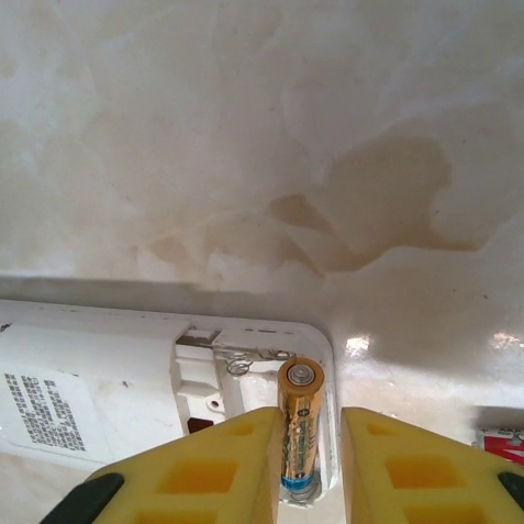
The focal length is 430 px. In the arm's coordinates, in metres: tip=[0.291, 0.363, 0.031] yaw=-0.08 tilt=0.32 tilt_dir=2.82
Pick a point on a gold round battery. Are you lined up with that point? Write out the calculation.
Gold round battery: pixel (300, 378)
Where the gripper would land: (315, 418)
Error right in the image ≈ -0.004 m
Error up in the image ≈ 0.010 m
Image right, in the arm's axes = (cos(yaw), sin(yaw)) = (cos(-0.08), sin(-0.08)) = (0.997, -0.080)
Image up, in the arm's axes = (-sin(yaw), cos(yaw)) = (0.080, 0.997)
Move = error right · image right + error up · image up = -0.004 · (0.997, -0.080) + 0.010 · (0.080, 0.997) = (-0.003, 0.010) m
New position = tip + move = (0.291, 0.363) + (-0.003, 0.010) = (0.288, 0.373) m
Length of the move = √((-0.003)² + 0.010²) = 0.010 m
Lined up (within 0.02 m)? 0.010 < 0.02, so yes
